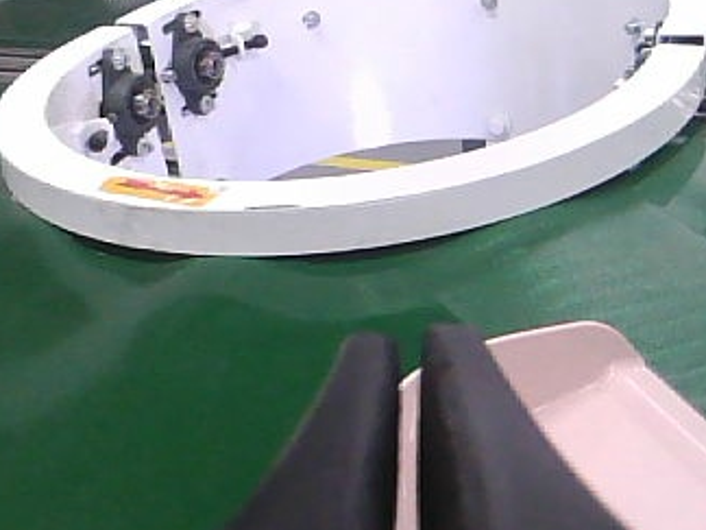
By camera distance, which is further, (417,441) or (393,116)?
(393,116)

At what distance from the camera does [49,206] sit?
72.2cm

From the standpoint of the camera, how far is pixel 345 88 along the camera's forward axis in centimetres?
118.4

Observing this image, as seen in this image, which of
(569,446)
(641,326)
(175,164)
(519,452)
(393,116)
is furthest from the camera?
(393,116)

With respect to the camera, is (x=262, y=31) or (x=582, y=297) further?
(x=262, y=31)

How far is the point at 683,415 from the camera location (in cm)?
47.9

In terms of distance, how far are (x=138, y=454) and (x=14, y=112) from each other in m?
0.409

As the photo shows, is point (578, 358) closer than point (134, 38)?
Yes

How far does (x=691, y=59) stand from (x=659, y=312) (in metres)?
0.272

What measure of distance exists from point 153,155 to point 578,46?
436mm

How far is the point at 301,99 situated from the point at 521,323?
66.3cm

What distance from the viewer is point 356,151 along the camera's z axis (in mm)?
1212

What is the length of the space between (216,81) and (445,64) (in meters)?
0.256

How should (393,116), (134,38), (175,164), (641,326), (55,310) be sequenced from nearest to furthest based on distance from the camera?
1. (641,326)
2. (55,310)
3. (134,38)
4. (175,164)
5. (393,116)

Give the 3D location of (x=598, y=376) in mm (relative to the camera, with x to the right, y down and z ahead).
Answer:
(113, 51, 504)

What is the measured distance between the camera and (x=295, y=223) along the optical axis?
0.637 meters

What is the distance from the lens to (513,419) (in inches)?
3.73

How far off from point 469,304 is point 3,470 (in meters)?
0.243

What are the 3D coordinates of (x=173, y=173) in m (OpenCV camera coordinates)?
(-0.181, -0.092, 1.088)

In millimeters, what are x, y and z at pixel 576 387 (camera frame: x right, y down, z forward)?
(102, 56, 500)

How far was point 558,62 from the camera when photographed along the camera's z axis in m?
1.094

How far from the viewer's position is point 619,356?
1.667 ft

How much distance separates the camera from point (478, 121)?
3.943 ft
